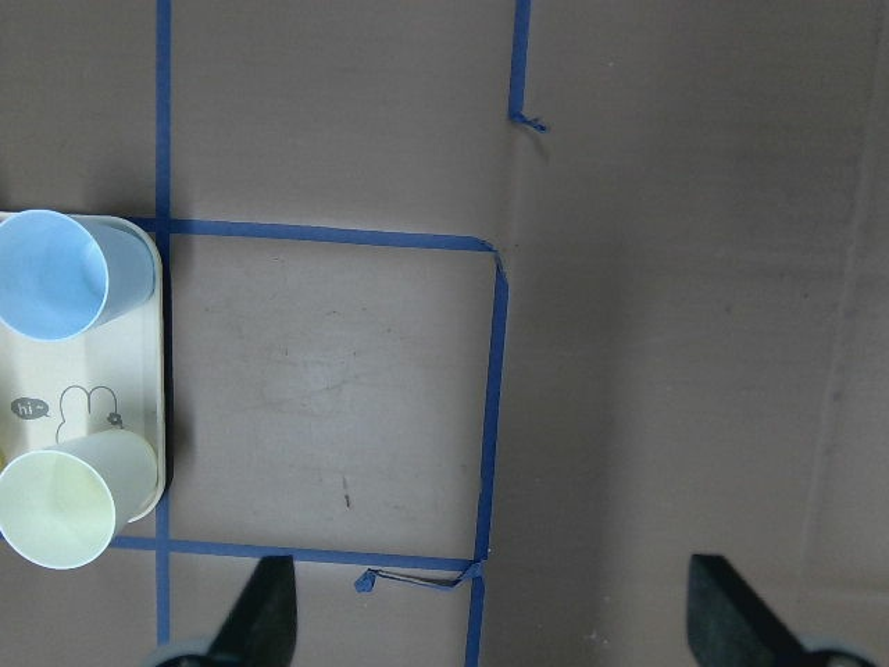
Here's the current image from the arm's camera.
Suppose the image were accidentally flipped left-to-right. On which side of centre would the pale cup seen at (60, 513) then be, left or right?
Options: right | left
right

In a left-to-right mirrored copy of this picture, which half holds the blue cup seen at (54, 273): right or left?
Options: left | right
right

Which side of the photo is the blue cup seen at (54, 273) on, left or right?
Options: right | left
left

